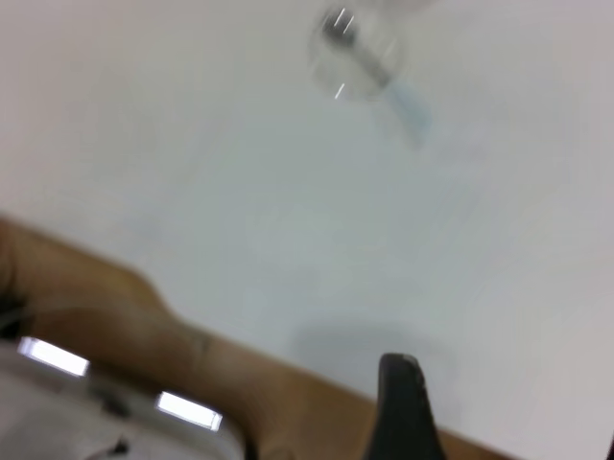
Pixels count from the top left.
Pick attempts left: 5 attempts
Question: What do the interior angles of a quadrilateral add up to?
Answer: They add up to 360 degrees.

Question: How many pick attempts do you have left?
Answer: 5 attempts

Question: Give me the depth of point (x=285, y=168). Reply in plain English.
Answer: 51.4 cm from the camera.

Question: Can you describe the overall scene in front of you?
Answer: I'm looking at a blurry view of a pale, mostly empty surface with a brown area along the lower left. A clear, roundish object with something dark and thin sits near the top. A dark finger-like shape pokes in at the bottom, and a greyish object with two bright rectangular patches is in the lower left corner.

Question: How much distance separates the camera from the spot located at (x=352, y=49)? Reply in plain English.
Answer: I'd say 52.1 cm.

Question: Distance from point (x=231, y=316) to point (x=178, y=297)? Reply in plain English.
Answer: About 4.8 cm, straight-line.

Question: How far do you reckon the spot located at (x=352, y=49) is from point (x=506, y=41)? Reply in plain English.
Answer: I'd say 13.8 cm.

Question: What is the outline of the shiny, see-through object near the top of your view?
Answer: Roughly round

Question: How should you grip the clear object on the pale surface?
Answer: Gently, with a light grip

